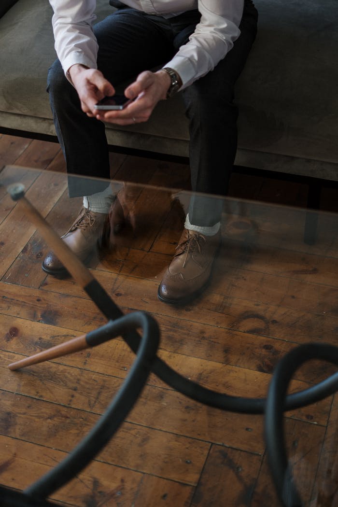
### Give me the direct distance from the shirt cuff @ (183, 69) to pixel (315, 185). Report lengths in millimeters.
I get 605 mm.

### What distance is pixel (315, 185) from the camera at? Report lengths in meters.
The depth is 2.712 m.

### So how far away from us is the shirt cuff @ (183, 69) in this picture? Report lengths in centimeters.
241.4 cm.

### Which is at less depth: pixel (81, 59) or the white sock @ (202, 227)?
Closer: the white sock @ (202, 227)

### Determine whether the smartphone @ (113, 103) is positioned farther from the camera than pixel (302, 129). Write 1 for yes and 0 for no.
0

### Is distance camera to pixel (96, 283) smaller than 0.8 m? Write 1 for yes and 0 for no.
0

